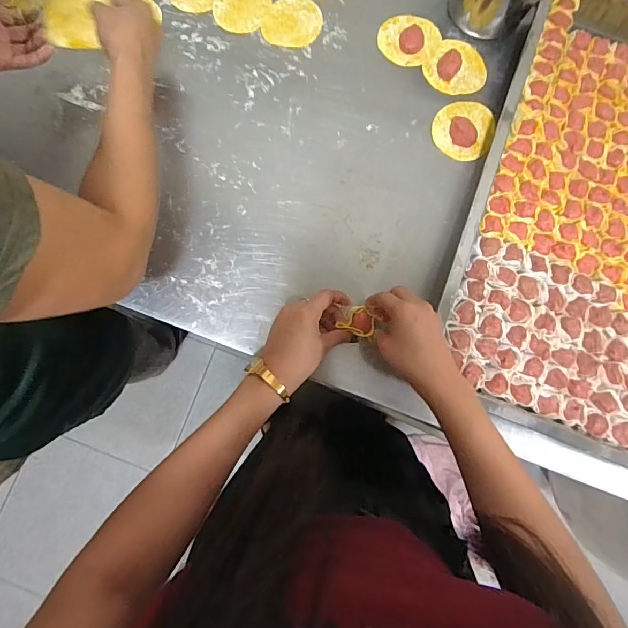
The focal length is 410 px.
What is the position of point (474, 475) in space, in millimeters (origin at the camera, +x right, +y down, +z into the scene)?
(131, 129, 362)

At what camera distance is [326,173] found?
0.52 metres

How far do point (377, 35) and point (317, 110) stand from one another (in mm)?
142

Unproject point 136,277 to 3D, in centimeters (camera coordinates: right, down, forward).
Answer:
(-15.9, -3.4, 36.0)

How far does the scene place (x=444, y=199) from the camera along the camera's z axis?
52.9cm

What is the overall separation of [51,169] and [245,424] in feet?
1.38

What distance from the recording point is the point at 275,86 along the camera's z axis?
52.0 cm

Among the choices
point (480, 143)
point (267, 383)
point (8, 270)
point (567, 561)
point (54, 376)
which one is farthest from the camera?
point (480, 143)

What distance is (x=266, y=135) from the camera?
1.691 ft

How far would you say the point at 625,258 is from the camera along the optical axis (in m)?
0.50

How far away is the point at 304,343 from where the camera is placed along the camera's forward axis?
1.426ft

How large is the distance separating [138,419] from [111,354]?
62.0 cm

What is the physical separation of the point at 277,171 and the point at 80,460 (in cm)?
102.3

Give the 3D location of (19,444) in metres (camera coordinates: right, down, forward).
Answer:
(-0.313, 0.135, 0.444)

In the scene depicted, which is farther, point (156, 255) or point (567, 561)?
point (156, 255)

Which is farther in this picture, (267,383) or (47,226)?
(267,383)

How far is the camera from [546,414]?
1.603ft

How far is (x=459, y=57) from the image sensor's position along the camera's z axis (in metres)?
0.52

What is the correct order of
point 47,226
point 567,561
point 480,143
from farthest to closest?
point 480,143
point 567,561
point 47,226

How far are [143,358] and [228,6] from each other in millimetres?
655

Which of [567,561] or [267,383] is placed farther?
[267,383]

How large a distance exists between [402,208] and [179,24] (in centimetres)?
39.8

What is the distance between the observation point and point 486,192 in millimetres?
481
